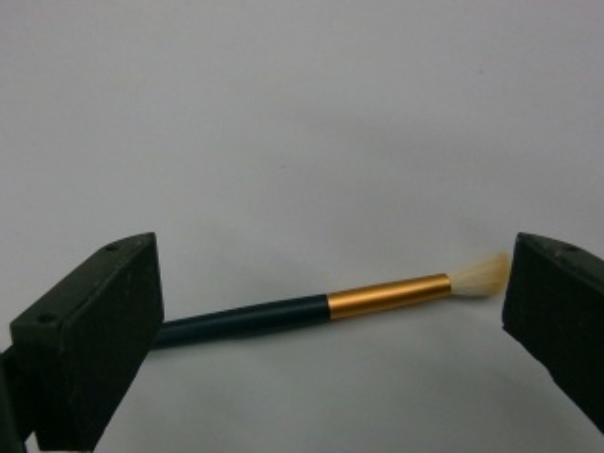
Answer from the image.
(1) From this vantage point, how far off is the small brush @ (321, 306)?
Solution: 117 mm
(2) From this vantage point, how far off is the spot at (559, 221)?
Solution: 130 mm
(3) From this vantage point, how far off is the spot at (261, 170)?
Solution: 146 mm
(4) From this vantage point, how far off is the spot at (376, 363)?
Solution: 111 mm
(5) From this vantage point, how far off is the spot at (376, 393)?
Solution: 107 mm
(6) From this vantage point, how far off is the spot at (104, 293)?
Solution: 68 mm
